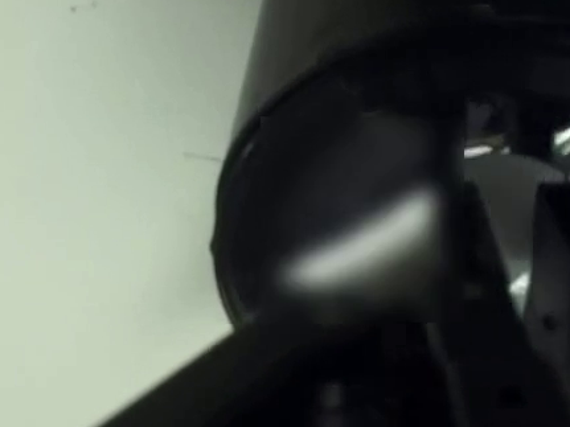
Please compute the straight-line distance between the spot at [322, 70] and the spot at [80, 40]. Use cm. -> ~12.6 centimeters
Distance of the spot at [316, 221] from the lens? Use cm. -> ~18.8 centimeters
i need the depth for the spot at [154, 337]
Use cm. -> ~35.8 centimeters
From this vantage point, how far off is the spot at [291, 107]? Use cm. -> ~17.5 centimeters
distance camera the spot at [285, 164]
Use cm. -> ~18.2 centimeters
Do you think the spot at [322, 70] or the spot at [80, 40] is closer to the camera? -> the spot at [322, 70]
